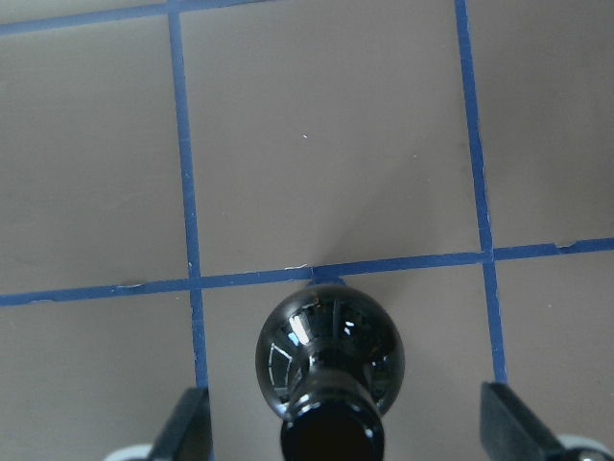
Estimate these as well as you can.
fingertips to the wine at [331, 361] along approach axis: 0.02 m
